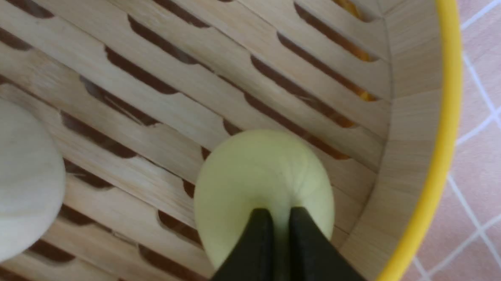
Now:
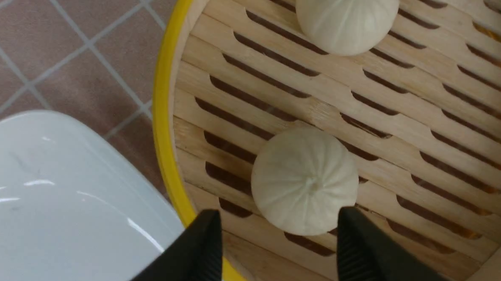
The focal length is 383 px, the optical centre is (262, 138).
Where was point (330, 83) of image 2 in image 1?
[70, 32]
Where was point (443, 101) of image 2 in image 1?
[248, 82]
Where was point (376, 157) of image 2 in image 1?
[133, 153]
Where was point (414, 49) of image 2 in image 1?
[214, 0]
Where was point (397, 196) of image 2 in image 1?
[159, 212]
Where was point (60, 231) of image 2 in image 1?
out of view
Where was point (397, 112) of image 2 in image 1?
[175, 90]
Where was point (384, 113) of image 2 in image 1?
[154, 90]
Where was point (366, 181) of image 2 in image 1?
[110, 188]
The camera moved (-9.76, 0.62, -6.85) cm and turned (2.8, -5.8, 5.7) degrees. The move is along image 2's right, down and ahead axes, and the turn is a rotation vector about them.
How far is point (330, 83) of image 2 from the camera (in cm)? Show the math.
Match in image 1: (70, 32)
Lens distortion: small
With the camera's turn undone = (70, 32) rotated by (-2.8, 5.8, -5.7) degrees = (110, 73)
Shift in x = 110 - 330 = -220 px
Pixels from centre = 110 - 262 = -152 px
Depth = (focal length * move right - pixels from centre * move ahead) / shift = (383 * (-9.76) - (-152) * (-6.85)) / (-220) = (-3738.08 - 1041.2) / (-220) = -4779.28 / (-220) = 21.7 cm
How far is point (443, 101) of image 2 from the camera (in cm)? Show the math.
Match in image 1: (248, 82)
Lens distortion: small
With the camera's turn undone = (248, 82) rotated by (-2.8, 5.8, -5.7) degrees = (282, 101)
Shift in x = 282 - 443 = -161 px
Pixels from centre = 282 - 262 = 20 px
Depth = (focal length * move right - pixels from centre * move ahead) / shift = (383 * (-9.76) - 20 * (-6.85)) / (-161) = (-3738.08 - (-137)) / (-161) = -3601.08 / (-161) = 22.4 cm
